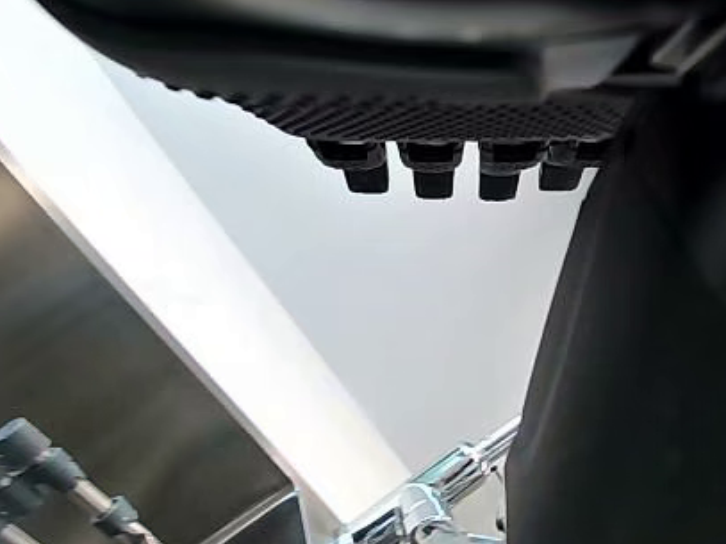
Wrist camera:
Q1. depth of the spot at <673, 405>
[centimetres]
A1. about 4.8 cm

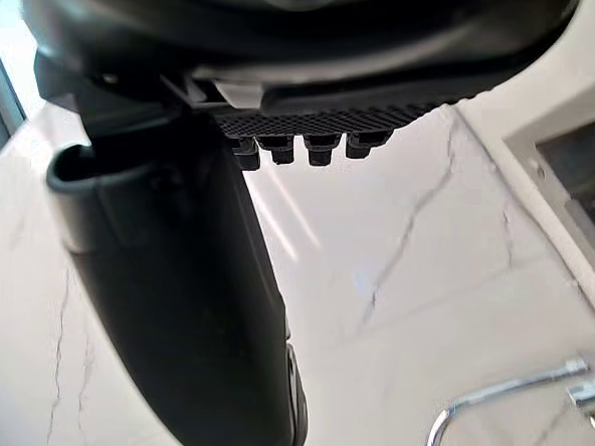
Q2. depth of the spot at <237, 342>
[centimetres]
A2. about 5.9 cm

